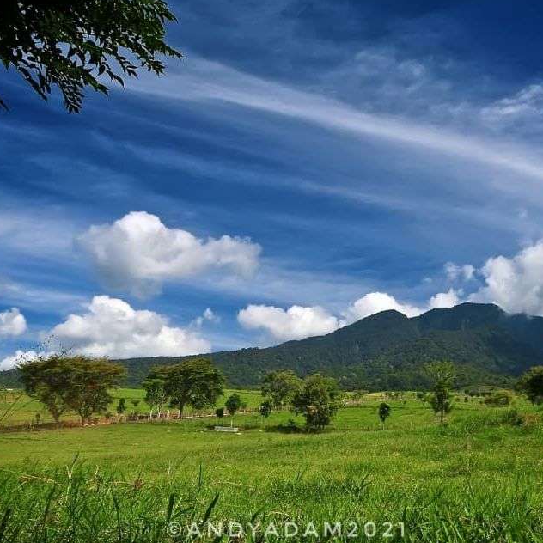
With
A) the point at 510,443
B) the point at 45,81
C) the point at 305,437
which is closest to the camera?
the point at 45,81

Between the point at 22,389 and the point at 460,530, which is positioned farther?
the point at 22,389

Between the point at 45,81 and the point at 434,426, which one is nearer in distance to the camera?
the point at 45,81

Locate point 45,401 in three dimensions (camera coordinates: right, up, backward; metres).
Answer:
(-36.12, -20.85, -79.34)

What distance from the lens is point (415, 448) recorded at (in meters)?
23.1

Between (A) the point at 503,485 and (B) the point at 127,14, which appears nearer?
(A) the point at 503,485

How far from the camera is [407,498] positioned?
3.70m

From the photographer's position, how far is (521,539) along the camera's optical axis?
166cm

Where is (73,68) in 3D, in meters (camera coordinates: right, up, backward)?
(-3.22, 3.30, -8.24)

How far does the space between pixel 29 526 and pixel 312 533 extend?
1.38 meters

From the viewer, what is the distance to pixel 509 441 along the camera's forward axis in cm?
2124

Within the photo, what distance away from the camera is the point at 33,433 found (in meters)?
61.9

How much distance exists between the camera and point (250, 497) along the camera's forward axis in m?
4.96

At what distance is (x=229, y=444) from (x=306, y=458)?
2054 cm

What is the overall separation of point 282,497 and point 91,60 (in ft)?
23.9

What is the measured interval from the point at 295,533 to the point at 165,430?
81.2m

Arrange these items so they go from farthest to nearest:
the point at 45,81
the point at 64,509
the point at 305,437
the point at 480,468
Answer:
the point at 305,437, the point at 480,468, the point at 45,81, the point at 64,509

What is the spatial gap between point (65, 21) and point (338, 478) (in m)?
9.89

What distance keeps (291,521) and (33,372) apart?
8775 centimetres

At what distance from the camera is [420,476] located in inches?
540

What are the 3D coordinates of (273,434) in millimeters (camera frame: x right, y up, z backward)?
(373, -25943, -77836)

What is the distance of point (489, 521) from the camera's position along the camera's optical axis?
2292 mm

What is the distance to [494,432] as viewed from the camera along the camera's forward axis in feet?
75.8
